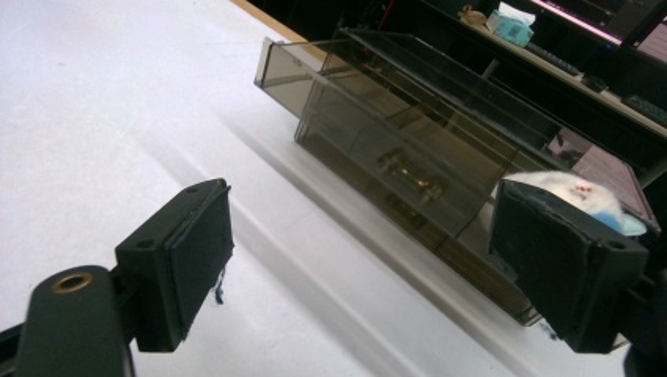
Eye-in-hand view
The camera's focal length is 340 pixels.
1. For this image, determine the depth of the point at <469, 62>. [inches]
61.1 in
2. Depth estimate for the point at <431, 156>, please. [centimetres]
16.1 cm
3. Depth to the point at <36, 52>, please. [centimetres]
26.2 cm
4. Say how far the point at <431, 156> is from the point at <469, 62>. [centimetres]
160.6 cm
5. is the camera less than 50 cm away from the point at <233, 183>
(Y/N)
Y
